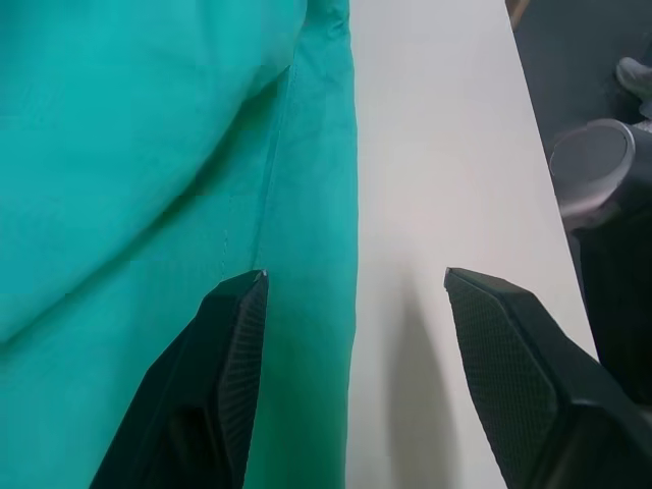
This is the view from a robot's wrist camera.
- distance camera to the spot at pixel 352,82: 14.4 cm
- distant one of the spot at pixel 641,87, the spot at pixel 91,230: the spot at pixel 641,87
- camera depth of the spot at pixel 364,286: 11.7 cm
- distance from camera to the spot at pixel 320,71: 14.5 cm
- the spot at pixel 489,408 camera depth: 7.8 cm
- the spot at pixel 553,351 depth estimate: 6.3 cm
